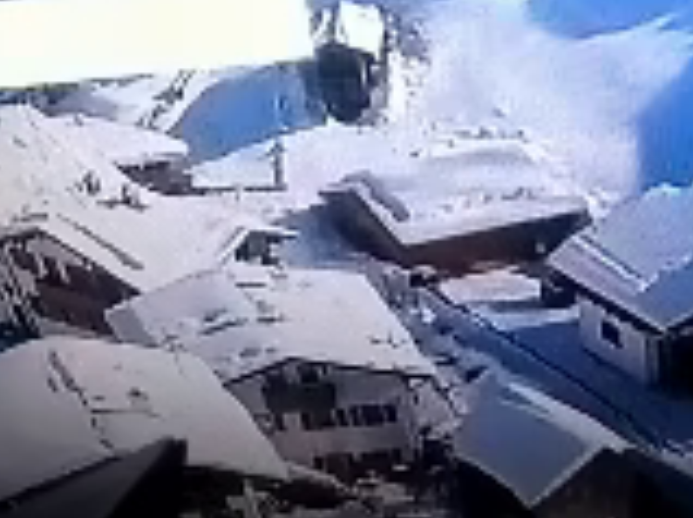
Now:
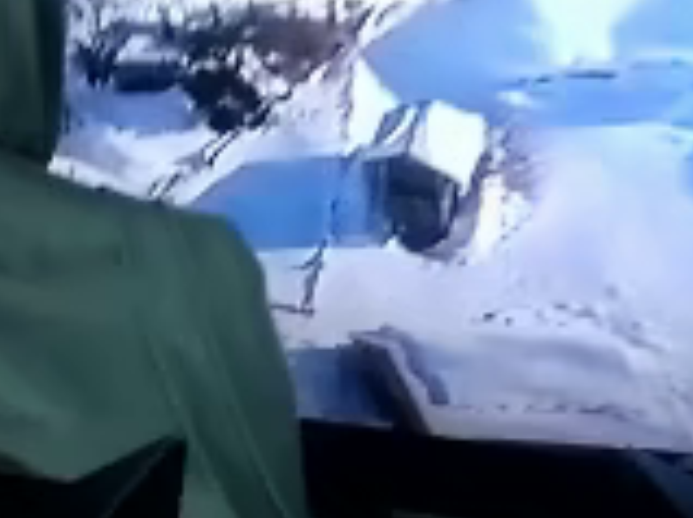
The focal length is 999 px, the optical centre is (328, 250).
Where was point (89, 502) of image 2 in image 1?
on the gripper
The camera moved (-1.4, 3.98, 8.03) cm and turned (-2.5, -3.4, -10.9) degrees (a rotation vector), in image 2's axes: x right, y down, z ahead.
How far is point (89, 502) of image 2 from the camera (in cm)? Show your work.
In image 1: it moves with the camera, so can't triangulate
Depth ≈ 13.2 cm
